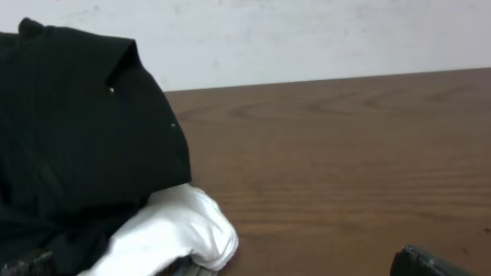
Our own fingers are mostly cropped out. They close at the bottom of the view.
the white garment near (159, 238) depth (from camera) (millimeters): 229
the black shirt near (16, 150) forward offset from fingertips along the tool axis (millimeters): 85
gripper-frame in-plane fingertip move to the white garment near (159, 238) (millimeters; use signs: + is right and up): -42, -85
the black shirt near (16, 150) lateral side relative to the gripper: left
